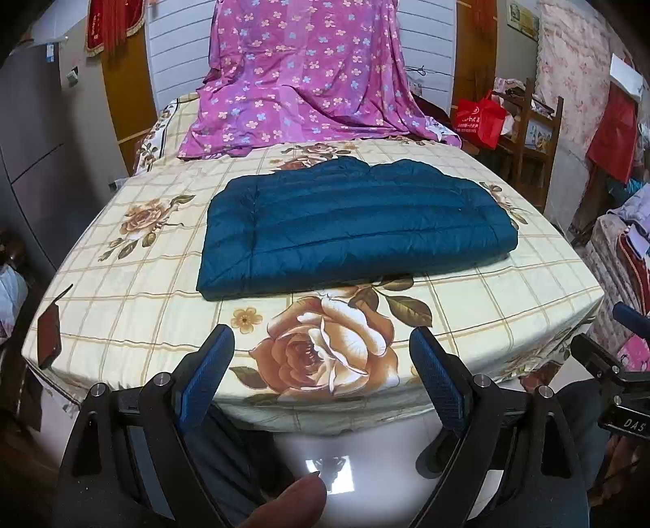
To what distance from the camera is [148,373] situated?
0.862ft

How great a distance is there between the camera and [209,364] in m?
0.084

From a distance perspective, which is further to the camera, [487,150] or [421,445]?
[487,150]

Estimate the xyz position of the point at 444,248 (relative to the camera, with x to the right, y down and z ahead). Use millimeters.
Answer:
(187, -27, 349)

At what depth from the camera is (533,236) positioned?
0.460 meters

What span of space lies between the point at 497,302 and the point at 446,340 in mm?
130

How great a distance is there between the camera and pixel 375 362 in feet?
0.933

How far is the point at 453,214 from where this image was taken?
0.379 metres

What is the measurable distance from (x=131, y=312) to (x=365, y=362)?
0.387m

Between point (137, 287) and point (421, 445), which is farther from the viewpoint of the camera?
point (421, 445)

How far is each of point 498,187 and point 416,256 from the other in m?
0.584

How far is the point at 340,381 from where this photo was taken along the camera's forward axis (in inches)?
10.54

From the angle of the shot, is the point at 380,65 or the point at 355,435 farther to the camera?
the point at 380,65

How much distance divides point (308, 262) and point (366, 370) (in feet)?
0.520

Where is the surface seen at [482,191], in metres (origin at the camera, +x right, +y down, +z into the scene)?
(0.329, -0.151, 0.419)

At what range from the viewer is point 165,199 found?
617mm

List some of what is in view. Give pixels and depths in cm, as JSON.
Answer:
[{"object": "cream rose-print sheet", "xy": [142, 284], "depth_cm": 38.0}]

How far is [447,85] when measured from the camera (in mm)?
1096
